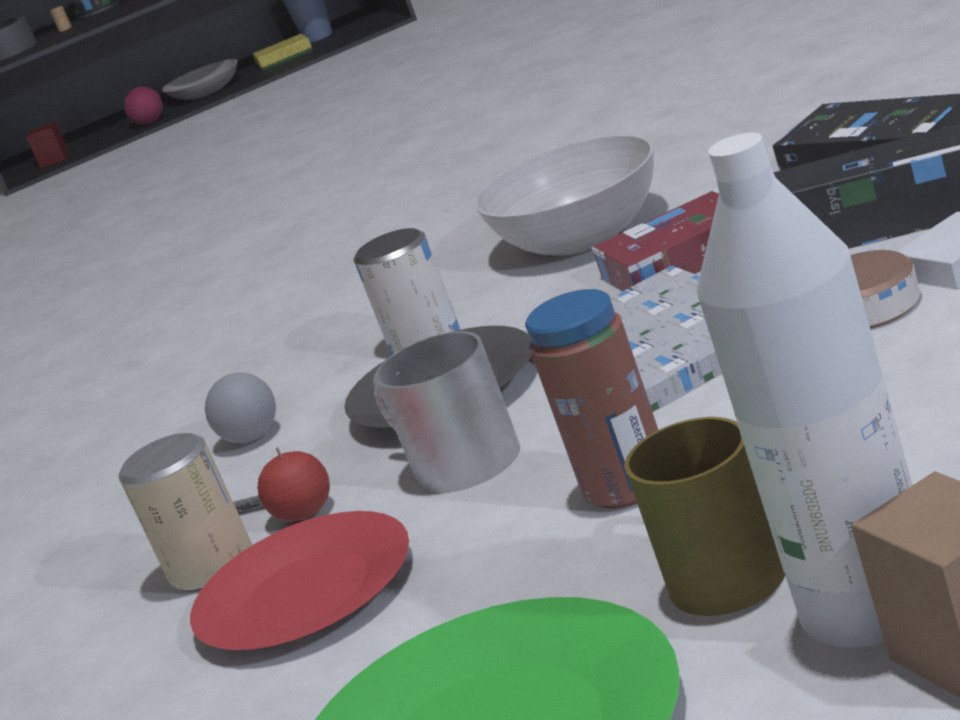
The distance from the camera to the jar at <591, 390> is 4.0 feet.
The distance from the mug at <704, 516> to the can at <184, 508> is 1.5 feet.
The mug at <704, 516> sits 3.5 feet from the camera.
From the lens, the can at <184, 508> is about 4.4 feet away.
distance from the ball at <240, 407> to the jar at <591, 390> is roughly 1.5 feet
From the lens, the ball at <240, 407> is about 5.1 feet away.
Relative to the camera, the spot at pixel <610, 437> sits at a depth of 4.0 feet.
